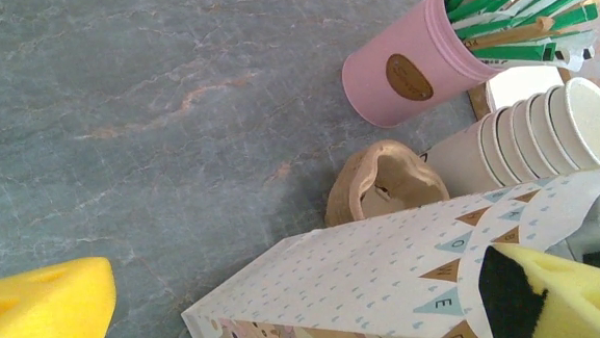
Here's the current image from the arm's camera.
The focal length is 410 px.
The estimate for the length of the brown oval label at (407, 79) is 55 mm.
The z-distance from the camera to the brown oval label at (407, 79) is 411 mm.
